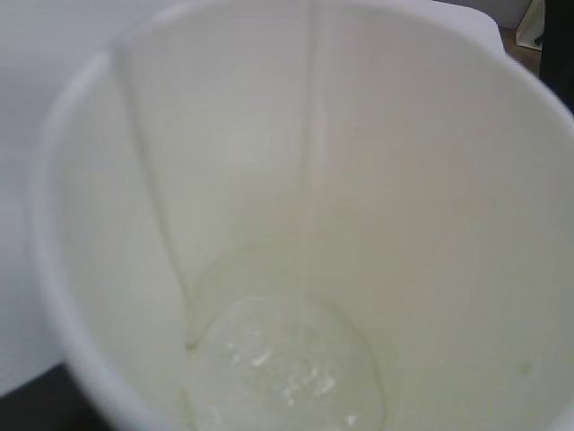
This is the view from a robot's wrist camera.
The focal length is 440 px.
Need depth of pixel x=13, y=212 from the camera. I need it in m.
0.227 m
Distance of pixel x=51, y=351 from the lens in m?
0.186 m
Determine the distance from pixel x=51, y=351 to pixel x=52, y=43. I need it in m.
0.233 m
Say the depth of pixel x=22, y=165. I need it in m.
0.245 m
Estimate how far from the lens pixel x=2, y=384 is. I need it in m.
0.175 m
